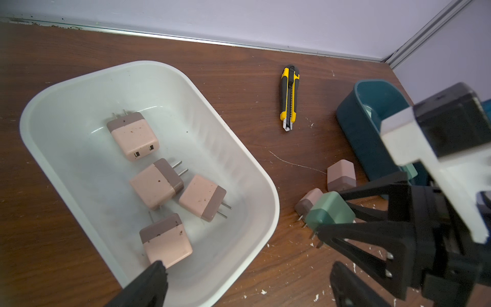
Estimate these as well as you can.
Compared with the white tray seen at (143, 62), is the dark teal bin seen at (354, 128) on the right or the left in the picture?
Right

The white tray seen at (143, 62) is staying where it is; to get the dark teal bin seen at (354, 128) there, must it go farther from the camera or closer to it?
Closer

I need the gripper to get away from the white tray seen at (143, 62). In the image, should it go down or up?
Down

